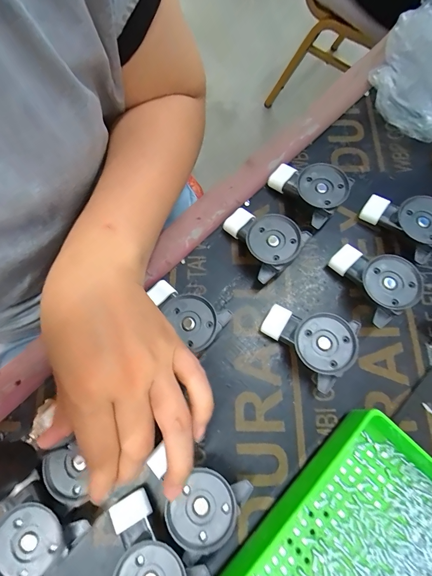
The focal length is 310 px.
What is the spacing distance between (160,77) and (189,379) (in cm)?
24.3

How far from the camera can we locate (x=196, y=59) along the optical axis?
0.275m

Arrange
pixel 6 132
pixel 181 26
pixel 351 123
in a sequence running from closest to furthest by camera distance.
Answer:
pixel 6 132 < pixel 181 26 < pixel 351 123

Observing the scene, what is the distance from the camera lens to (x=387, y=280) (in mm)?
237

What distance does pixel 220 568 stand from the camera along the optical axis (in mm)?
203

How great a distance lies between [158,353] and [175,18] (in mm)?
259

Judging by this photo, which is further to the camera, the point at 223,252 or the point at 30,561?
the point at 223,252

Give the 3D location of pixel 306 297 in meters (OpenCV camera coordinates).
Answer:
(0.076, 0.008, 0.259)

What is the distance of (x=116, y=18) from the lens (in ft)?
0.633

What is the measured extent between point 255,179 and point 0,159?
0.645 ft

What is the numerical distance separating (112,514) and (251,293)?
0.184 m

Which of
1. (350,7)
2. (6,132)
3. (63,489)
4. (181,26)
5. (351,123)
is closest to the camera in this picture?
(6,132)

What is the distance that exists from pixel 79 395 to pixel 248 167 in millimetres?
238

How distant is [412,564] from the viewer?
0.191 metres

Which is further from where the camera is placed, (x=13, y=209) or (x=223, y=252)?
(x=223, y=252)

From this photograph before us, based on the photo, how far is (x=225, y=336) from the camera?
24.9 cm

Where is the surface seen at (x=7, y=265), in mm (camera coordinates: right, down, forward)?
(-156, -17, 232)

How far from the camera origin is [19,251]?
230 millimetres

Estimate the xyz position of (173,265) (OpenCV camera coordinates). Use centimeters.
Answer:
(-3.6, -1.9, 26.3)

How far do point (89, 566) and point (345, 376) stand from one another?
0.726ft

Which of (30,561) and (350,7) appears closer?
(30,561)

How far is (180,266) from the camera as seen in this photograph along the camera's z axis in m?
0.268

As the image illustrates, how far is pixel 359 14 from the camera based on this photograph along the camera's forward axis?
2.406 ft
